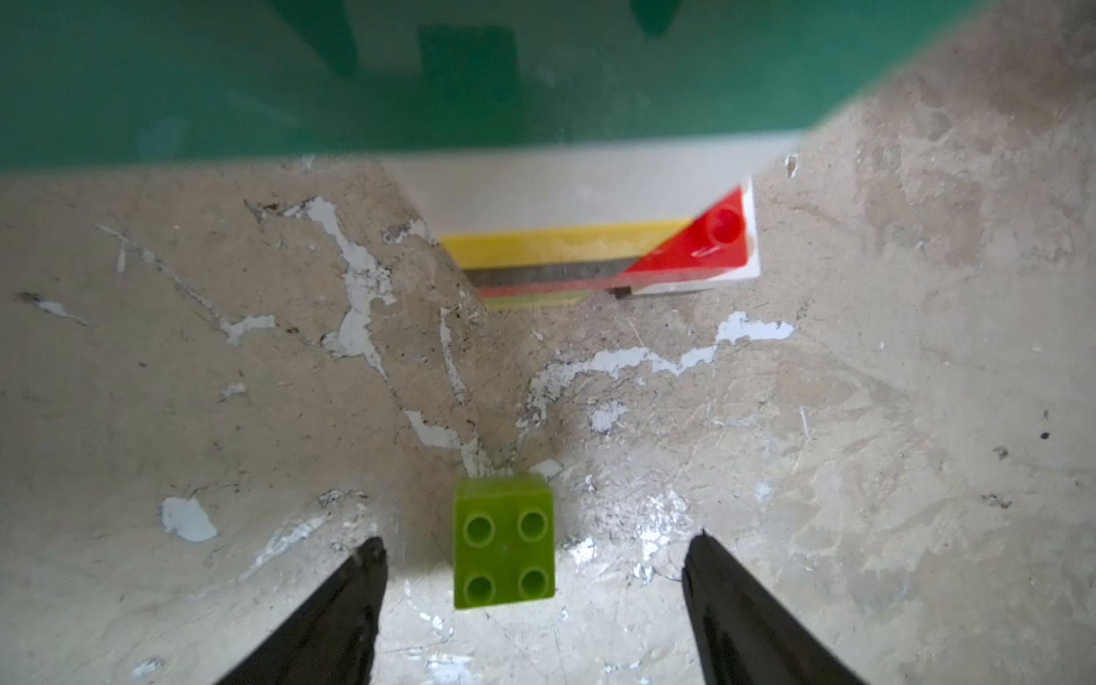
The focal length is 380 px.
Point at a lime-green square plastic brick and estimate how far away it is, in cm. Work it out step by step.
Position in the image: (504, 550)
Opposite edges: (454, 542), (553, 539)
Span in the image = sqrt((553 - 454)**2 + (542 - 539)**2) = 99 px
Actual span ~ 3.0 cm
Depth = focal length * actual span / span in the image = 380 * 3.0 / 99 = 11.5 cm
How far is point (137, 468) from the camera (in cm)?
12.0
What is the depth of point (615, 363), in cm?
14.8
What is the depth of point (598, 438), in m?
0.146
